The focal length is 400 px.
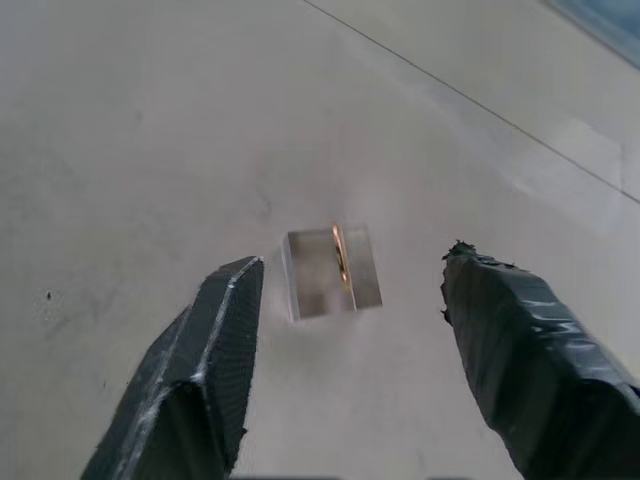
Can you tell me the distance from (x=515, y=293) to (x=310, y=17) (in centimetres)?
17.6

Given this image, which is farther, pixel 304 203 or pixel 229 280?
pixel 304 203

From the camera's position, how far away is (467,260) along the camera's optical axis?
9.1 centimetres

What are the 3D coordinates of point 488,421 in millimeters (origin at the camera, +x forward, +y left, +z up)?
(76, -34, -35)

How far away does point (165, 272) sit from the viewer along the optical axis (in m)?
0.137

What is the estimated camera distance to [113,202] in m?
0.139

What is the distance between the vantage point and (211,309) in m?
0.072

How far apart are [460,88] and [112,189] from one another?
17.6cm

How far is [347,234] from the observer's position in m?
0.157

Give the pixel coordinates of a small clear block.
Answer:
(330, 273)

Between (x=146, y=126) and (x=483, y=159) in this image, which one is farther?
(x=483, y=159)

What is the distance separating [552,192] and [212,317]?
198 millimetres

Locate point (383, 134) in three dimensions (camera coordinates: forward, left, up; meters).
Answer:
(0.184, -0.033, 0.049)

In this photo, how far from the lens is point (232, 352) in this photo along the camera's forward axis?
7.3 centimetres

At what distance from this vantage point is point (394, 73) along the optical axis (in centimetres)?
19.9

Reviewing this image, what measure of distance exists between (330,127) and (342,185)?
0.096 feet

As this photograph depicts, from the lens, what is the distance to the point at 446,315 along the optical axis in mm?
142

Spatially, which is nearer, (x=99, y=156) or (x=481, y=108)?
(x=99, y=156)
